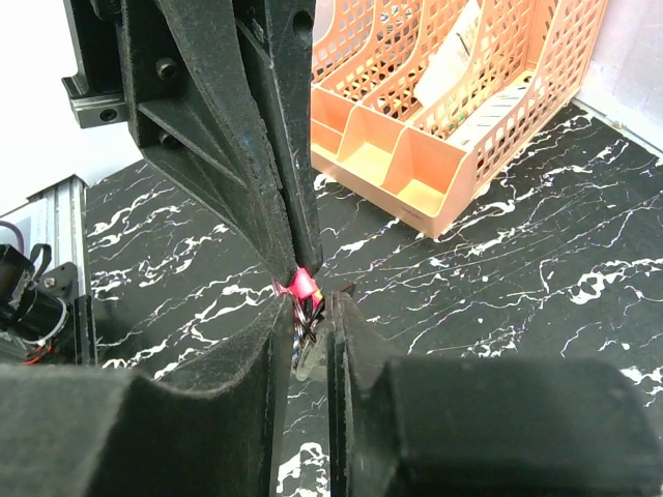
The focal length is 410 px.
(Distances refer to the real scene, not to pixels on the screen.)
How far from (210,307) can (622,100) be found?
1.892 feet

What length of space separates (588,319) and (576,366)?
1.379ft

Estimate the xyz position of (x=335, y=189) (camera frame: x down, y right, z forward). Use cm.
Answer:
(-8.5, 0.4, 55.7)

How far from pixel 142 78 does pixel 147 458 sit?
0.425ft

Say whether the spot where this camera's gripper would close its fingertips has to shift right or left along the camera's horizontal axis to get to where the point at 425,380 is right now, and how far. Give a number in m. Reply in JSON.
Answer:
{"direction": "right", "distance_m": 0.016}

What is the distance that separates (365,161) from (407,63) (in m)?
0.136

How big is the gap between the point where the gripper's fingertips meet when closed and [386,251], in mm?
343

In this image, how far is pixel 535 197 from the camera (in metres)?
0.476

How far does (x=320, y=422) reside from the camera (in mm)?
393

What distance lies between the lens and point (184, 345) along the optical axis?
1.571ft

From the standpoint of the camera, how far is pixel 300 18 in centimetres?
12.4

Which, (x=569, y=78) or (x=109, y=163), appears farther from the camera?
(x=109, y=163)

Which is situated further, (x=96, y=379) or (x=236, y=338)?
(x=236, y=338)

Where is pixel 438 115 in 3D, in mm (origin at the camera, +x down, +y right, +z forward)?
(-167, 130, 495)

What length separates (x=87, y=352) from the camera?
0.506 meters

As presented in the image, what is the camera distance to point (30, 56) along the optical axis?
57.9 centimetres

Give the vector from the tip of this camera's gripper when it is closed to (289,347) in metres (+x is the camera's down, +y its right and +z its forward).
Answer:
(0.016, -0.006, -0.010)

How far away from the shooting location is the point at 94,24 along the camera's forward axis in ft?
0.424

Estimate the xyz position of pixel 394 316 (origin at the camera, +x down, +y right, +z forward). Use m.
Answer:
(0.068, 0.066, 0.436)

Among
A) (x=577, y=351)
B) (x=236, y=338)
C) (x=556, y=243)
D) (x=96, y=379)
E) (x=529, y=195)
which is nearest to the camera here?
(x=96, y=379)

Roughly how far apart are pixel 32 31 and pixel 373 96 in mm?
483

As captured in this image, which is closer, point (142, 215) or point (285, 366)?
point (285, 366)

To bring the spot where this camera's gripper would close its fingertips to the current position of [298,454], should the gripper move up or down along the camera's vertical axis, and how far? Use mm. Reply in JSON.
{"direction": "down", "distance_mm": 173}

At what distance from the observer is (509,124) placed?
18.13 inches

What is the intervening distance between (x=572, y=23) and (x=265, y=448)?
52.3cm

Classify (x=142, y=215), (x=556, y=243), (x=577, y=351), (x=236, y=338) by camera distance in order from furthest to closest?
(x=142, y=215) > (x=556, y=243) > (x=577, y=351) > (x=236, y=338)

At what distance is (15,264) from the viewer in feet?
1.490
